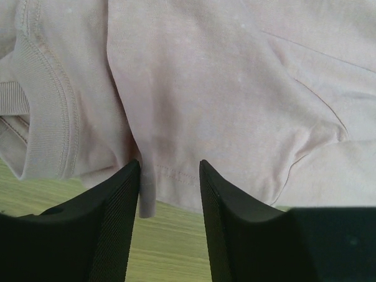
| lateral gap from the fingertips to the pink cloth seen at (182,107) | 0.9 centimetres right |
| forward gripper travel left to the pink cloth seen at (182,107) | 4.2 centimetres |
